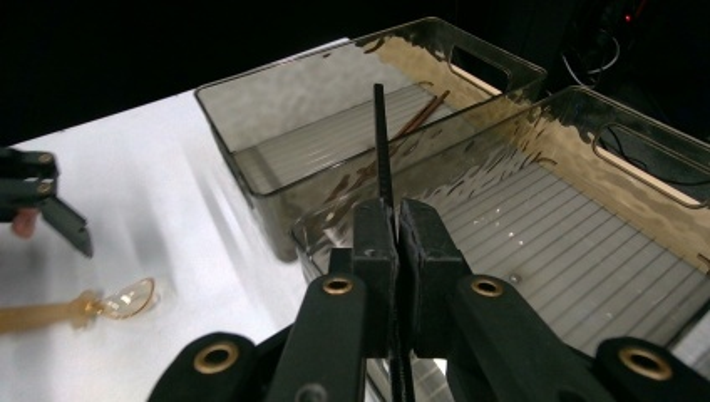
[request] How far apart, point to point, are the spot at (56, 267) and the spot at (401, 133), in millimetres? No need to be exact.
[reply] about 318 millimetres
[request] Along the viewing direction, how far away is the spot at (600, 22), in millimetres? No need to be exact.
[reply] about 1332 millimetres
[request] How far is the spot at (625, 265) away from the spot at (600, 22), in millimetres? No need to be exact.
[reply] about 1466 millimetres
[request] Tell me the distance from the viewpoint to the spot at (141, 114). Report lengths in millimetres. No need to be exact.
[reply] about 422 millimetres
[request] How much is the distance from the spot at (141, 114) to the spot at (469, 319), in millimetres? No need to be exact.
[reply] about 465 millimetres
